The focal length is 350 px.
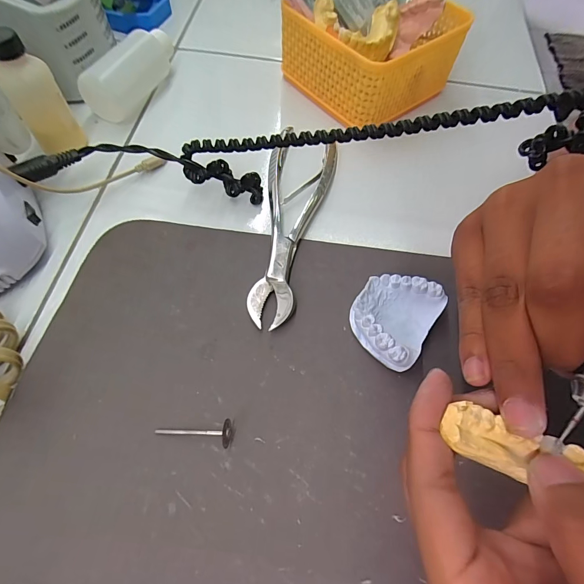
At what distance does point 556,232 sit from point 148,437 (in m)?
0.218

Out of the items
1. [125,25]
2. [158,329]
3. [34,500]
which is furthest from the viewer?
[125,25]

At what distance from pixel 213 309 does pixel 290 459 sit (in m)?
0.107

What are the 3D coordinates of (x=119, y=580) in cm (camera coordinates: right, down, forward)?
(-8.4, 14.1, 16.4)

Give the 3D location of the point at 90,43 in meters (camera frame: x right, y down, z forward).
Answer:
(-0.179, -0.219, 0.319)

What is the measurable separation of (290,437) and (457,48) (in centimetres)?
36.2

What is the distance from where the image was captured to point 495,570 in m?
0.109

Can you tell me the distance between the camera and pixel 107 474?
0.615ft

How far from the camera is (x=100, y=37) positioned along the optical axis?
32.7 cm

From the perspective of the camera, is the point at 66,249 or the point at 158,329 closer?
the point at 158,329

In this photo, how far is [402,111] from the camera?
0.349 meters

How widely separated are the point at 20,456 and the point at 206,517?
106mm

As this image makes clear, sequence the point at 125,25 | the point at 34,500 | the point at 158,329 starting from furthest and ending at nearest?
the point at 125,25 > the point at 158,329 > the point at 34,500

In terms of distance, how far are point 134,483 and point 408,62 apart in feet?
1.173

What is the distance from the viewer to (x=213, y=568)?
167 millimetres

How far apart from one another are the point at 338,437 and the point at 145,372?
12.5 centimetres

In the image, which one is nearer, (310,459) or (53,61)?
(310,459)

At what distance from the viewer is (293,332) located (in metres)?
0.234

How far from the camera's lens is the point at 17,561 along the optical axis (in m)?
0.165

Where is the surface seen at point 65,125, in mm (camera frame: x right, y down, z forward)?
(-182, -132, 285)

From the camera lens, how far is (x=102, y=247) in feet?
0.850

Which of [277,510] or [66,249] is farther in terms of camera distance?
[66,249]

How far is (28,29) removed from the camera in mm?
284
